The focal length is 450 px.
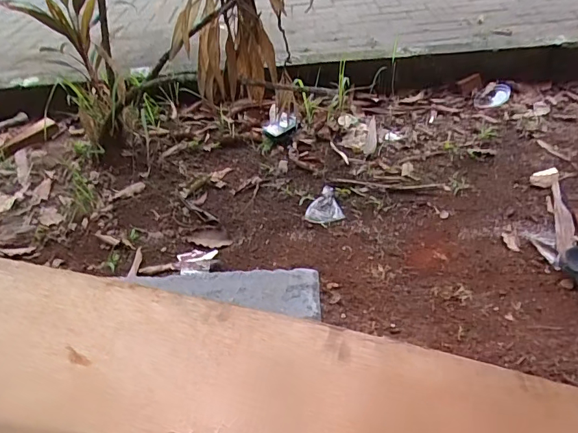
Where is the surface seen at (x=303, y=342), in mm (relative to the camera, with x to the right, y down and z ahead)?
(15, 128, 455)

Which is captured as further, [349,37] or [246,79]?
[349,37]

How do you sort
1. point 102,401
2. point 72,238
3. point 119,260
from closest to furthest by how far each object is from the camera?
point 102,401, point 119,260, point 72,238

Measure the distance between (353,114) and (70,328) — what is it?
43.84 inches

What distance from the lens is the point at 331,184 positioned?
1.090 metres

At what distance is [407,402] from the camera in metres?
0.444

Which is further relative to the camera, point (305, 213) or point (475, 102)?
point (475, 102)

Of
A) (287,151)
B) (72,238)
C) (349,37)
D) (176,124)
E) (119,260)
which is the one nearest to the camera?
(119,260)

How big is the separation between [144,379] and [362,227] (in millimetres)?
649

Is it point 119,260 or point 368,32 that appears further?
point 368,32

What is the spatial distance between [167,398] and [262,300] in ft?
0.592

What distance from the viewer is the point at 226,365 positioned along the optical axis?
1.364 feet

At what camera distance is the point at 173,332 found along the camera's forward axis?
0.424 m

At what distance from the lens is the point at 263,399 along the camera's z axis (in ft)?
1.322

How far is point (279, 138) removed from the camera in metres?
1.266

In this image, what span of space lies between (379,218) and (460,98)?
0.681 metres

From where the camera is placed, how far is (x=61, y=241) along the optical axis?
40.13 inches

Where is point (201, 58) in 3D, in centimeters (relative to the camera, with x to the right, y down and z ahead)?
(-18.5, -33.5, 95.3)

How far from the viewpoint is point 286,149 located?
1.233 meters

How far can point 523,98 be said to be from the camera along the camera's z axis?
4.611 feet

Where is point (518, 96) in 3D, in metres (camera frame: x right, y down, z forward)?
(0.721, -0.378, 1.415)

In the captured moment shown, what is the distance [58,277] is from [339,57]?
1.248m

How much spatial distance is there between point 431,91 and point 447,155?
1.188ft
